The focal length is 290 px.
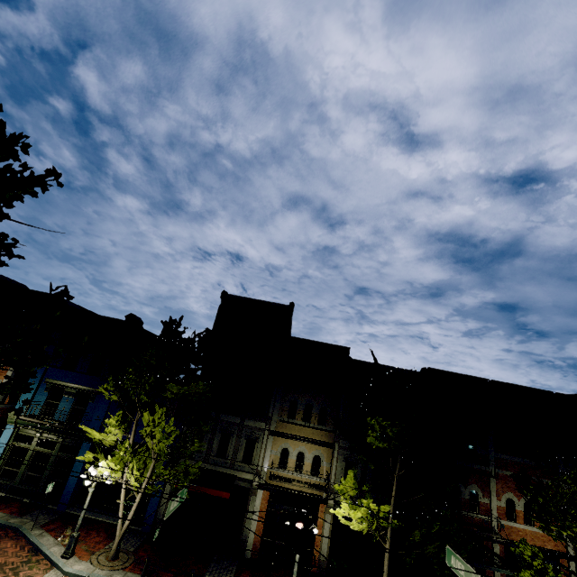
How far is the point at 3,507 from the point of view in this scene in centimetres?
1541

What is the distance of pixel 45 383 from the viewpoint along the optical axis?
744 inches

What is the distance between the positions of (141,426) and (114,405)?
237 centimetres

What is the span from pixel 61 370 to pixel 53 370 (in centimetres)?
54

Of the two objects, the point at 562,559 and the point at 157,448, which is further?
the point at 562,559

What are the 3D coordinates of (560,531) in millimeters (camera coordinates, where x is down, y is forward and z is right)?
(10494, 12461, 11741)

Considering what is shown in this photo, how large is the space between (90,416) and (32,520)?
16.8 feet

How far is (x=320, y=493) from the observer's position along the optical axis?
16906mm

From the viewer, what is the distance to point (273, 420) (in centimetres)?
1817

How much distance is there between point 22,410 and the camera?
2.59 metres

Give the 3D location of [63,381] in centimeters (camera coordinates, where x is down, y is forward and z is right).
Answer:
(605, 1872, -1459)

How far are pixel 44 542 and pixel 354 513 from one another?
46.6 feet

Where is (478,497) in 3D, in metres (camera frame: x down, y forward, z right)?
(12.16, 16.81, 11.06)

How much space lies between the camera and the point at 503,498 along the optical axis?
16734 mm

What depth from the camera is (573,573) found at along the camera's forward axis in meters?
14.8

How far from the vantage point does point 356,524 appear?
1241 cm

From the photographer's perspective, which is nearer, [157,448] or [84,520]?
[157,448]

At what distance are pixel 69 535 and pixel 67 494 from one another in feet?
9.77

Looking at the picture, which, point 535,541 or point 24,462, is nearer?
point 535,541

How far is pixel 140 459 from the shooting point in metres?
15.5

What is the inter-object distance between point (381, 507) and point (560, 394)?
15.2 meters
